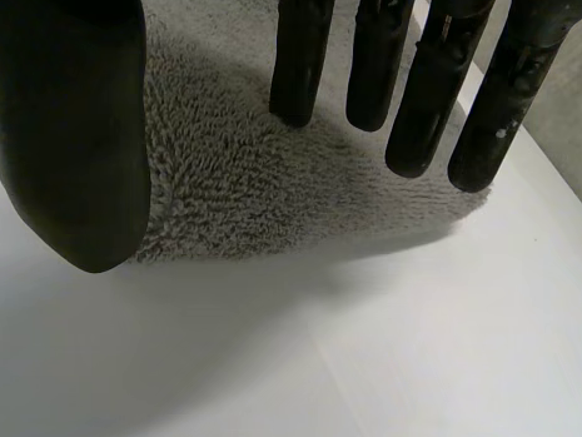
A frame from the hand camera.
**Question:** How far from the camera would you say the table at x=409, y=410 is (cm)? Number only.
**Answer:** 21.9

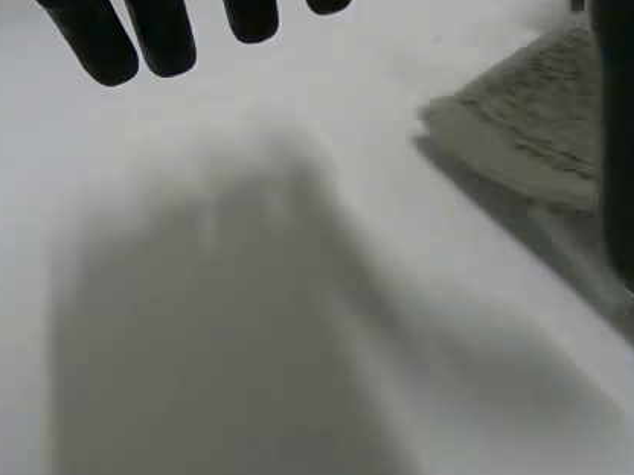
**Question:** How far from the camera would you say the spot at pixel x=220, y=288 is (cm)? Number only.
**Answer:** 27.9

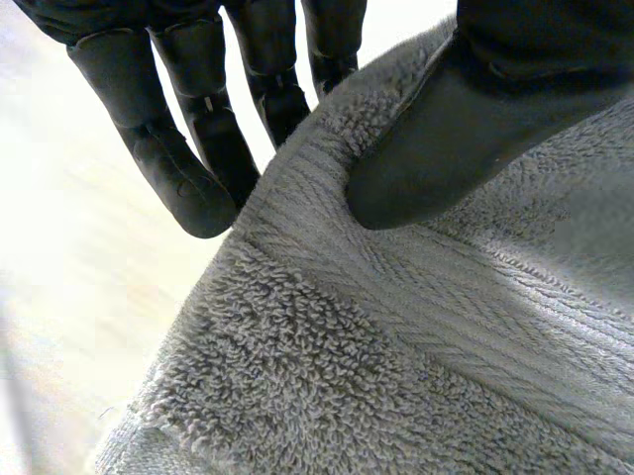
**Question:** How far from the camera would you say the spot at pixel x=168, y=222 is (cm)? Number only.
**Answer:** 62.2

